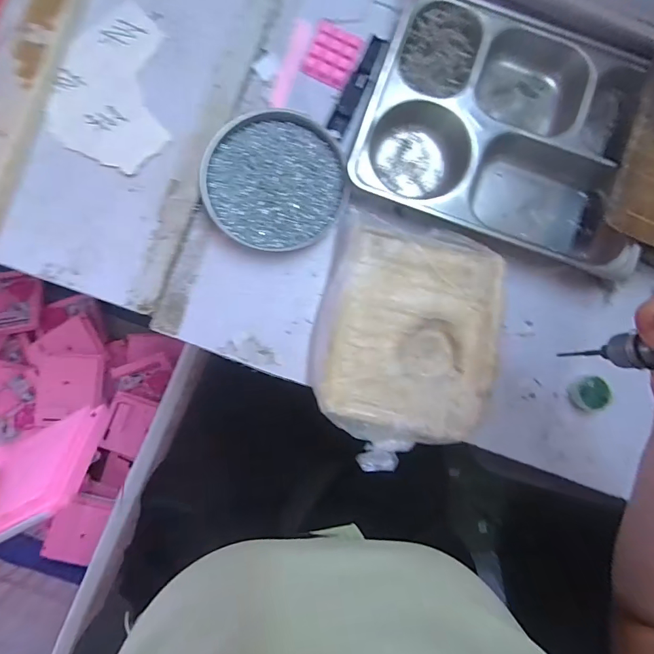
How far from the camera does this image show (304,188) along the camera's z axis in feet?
1.349

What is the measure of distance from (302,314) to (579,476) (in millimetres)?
313

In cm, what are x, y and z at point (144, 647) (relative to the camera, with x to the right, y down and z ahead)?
(-10.9, 19.0, 25.4)

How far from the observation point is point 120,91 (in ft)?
1.313

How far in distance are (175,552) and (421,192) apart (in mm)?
451

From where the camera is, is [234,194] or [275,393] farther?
[275,393]

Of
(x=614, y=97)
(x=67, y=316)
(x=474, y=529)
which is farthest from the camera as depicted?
(x=474, y=529)

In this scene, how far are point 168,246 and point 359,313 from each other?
19.5cm

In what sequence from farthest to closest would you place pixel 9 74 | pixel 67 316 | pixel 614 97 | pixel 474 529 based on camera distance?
pixel 474 529 > pixel 67 316 > pixel 614 97 > pixel 9 74

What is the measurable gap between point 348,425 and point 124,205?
299 mm

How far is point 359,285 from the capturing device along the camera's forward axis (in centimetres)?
38.9

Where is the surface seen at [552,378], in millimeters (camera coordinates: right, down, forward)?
(222, 49, 432)

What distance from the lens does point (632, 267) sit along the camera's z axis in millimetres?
412

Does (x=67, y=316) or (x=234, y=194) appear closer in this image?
(x=234, y=194)

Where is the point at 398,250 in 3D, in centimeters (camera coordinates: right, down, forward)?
(6.6, -7.3, 39.8)

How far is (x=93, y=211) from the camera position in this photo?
15.48 inches

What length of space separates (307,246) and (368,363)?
0.128 metres

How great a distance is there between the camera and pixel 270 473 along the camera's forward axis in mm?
448

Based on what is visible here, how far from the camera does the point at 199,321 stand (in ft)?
1.312

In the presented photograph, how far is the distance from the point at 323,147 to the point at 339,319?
0.567 ft

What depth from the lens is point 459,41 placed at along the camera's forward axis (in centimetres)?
41.6

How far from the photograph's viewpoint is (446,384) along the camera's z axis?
40.1 cm

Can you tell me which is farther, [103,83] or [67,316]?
[67,316]
